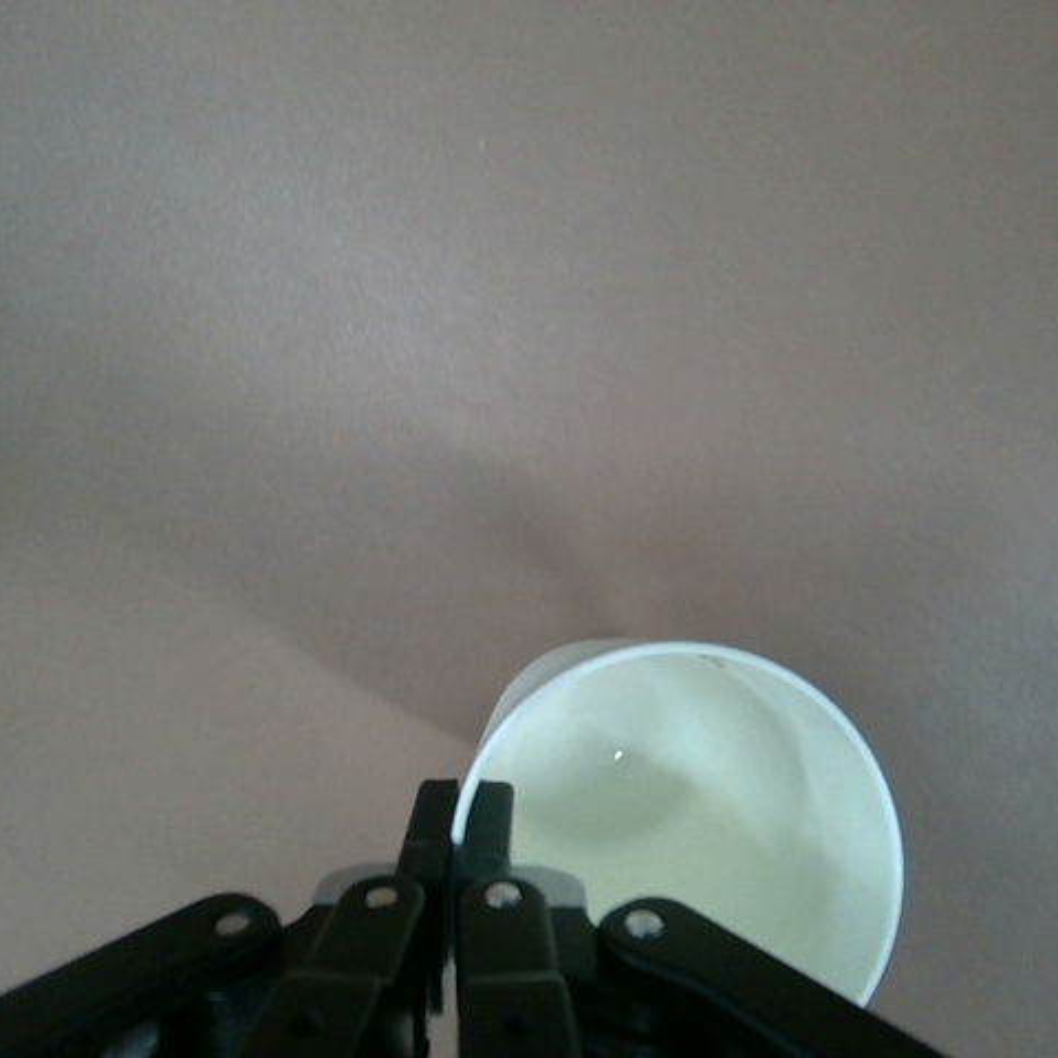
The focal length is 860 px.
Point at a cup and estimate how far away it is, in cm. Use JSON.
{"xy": [688, 772], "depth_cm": 20.7}
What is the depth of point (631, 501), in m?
0.243
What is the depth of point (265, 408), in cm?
25.0
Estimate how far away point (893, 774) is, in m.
0.244
